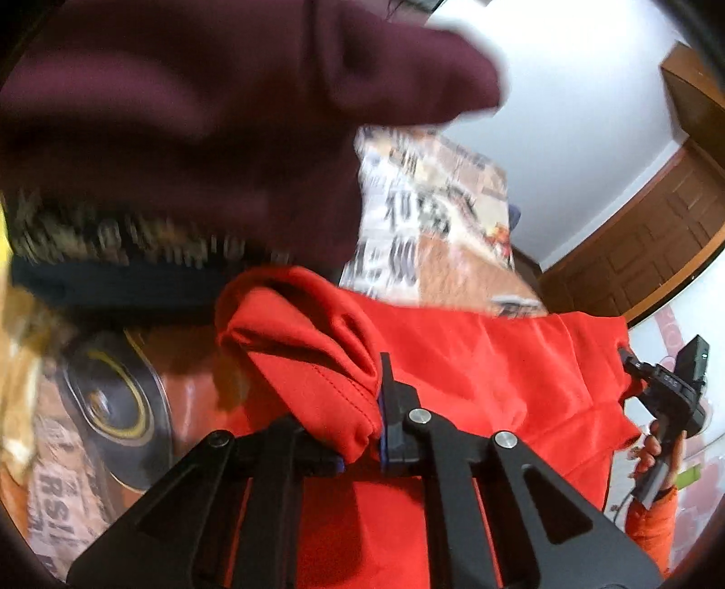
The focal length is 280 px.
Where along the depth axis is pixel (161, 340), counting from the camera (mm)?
187 mm.

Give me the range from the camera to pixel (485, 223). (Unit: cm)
63 cm.

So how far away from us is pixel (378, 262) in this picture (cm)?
29 cm.

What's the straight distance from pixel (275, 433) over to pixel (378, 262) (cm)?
23 cm.

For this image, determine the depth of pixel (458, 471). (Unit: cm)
6 cm.

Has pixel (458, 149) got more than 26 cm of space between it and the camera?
Yes.

